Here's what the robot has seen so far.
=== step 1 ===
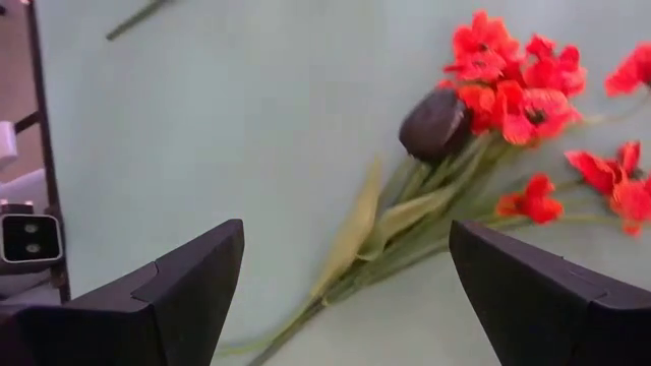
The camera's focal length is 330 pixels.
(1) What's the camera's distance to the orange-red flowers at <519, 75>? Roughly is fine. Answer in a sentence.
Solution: The camera sees the orange-red flowers at <519, 75> at a depth of 20 cm.
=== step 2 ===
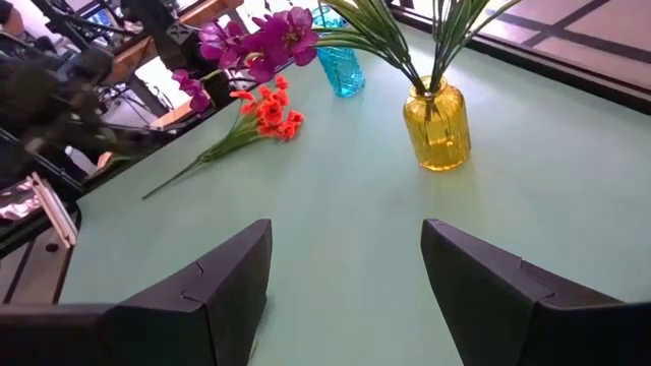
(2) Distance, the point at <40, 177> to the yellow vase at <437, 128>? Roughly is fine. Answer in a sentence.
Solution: The actual distance between the point at <40, 177> and the yellow vase at <437, 128> is close to 69 cm.
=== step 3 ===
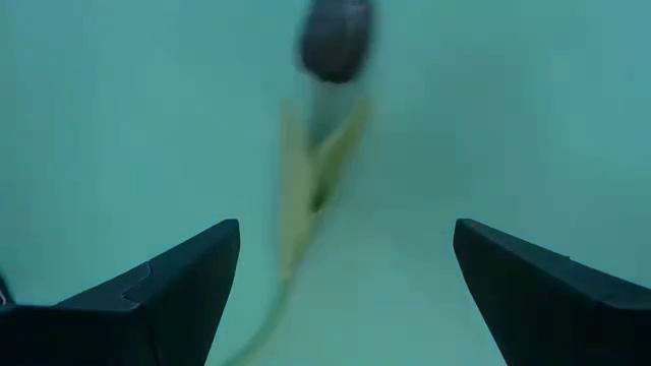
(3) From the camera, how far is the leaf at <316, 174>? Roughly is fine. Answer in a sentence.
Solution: The distance between the lens and the leaf at <316, 174> is 18 cm.
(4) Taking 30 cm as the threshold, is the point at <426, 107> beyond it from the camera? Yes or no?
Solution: No
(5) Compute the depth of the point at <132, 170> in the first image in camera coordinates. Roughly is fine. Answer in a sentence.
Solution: From where the picture was taken, the point at <132, 170> in the first image is about 30 cm away.
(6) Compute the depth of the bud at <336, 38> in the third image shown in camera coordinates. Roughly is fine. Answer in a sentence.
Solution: From where the picture was taken, the bud at <336, 38> in the third image shown is about 15 cm away.
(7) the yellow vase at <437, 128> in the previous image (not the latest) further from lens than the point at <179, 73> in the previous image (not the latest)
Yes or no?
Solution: No
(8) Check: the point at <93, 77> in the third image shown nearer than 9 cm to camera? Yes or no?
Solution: No
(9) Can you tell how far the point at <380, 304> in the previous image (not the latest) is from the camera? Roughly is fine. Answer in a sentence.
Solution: The picture puts the point at <380, 304> in the previous image (not the latest) at a depth of 30 cm.
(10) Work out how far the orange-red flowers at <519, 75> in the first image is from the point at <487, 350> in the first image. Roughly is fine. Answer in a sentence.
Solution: The distance separating the orange-red flowers at <519, 75> in the first image and the point at <487, 350> in the first image is roughly 16 cm.
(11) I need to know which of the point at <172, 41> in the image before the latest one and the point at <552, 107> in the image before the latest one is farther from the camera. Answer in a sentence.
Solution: Ranking the point at <172, 41> in the image before the latest one and the point at <552, 107> in the image before the latest one by depth, the farther comes out as the point at <172, 41> in the image before the latest one.
